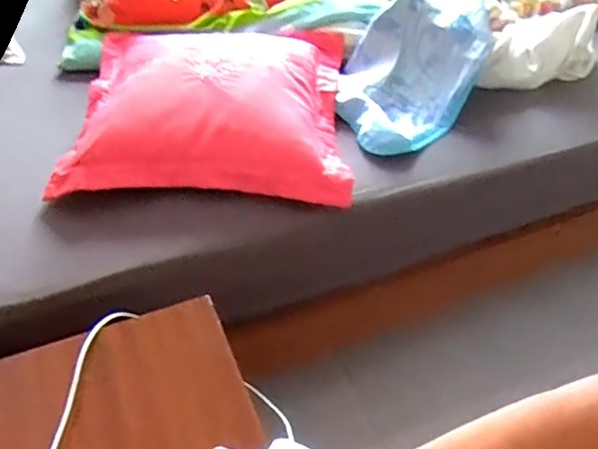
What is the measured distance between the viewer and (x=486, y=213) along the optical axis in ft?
3.759

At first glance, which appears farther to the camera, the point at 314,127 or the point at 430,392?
the point at 430,392

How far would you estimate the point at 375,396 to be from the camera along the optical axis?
1366 millimetres

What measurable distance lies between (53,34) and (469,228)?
0.965 meters

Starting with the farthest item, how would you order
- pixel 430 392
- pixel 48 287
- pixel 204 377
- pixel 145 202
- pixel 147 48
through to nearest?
pixel 430 392
pixel 147 48
pixel 145 202
pixel 48 287
pixel 204 377

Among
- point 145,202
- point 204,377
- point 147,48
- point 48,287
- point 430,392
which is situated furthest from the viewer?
point 430,392

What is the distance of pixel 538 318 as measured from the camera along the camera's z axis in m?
1.467

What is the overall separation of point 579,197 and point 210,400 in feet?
3.014

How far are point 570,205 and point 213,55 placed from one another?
2.628 ft

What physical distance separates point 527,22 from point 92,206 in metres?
1.010

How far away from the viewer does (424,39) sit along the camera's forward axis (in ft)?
3.622

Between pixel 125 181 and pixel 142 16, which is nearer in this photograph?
pixel 125 181

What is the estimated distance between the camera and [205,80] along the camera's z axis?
37.45 inches

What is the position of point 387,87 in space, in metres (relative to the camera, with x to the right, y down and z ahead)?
(0.170, -0.263, 1.104)

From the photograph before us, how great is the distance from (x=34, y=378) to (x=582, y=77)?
114.7cm

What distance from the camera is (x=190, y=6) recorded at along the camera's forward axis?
1.234m

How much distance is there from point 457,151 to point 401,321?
458 millimetres

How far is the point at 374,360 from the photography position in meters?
1.343

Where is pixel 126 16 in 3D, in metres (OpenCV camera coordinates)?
(-0.362, -0.435, 1.202)

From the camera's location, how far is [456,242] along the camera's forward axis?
1.204 meters

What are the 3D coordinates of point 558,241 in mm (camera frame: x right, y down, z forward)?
(596, 38, 1316)

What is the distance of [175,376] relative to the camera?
2.203 ft

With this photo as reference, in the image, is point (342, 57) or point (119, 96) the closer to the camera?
point (119, 96)
